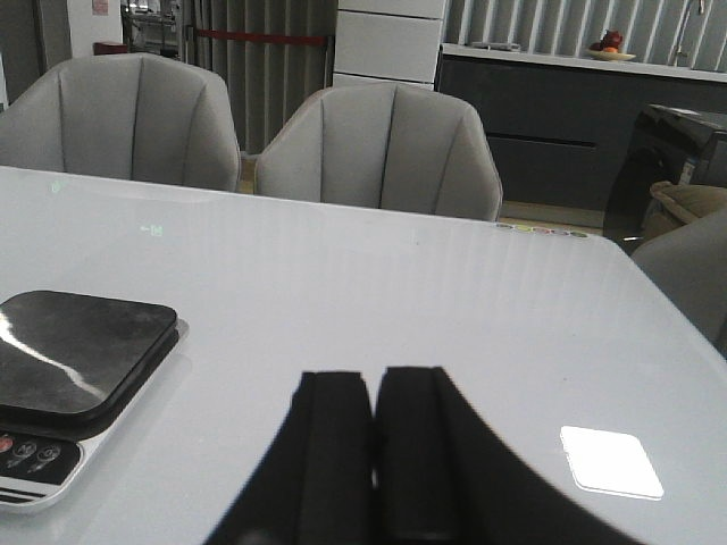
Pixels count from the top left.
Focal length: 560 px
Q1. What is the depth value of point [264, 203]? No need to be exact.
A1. Depth: 87 cm.

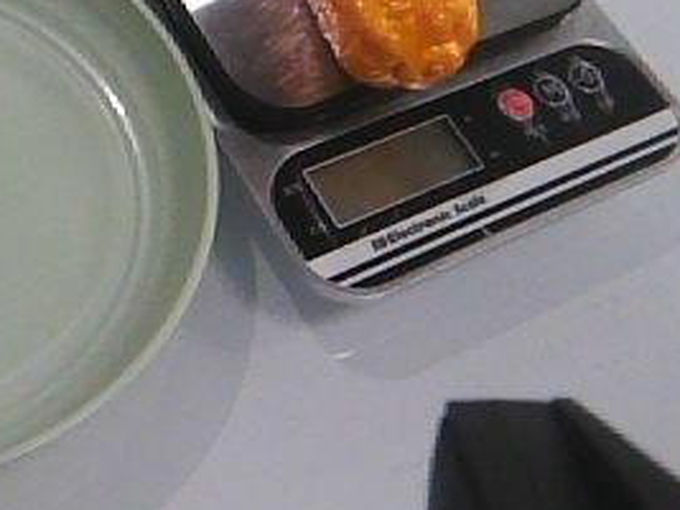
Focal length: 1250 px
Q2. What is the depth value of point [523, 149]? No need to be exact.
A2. Depth: 40 cm.

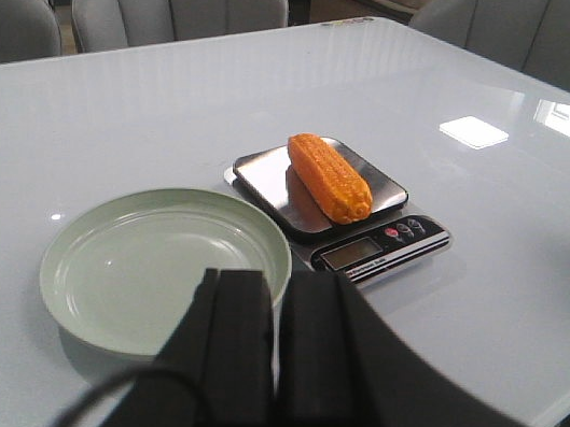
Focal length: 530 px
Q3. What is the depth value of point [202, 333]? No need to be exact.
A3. Depth: 9 cm.

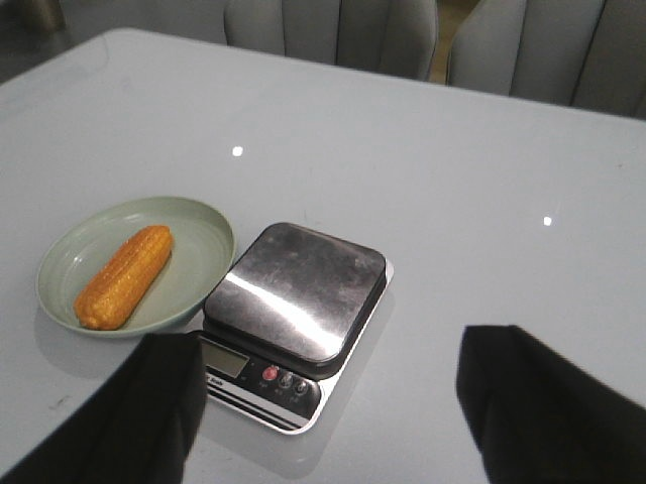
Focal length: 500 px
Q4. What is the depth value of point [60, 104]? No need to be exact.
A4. Depth: 84 cm.

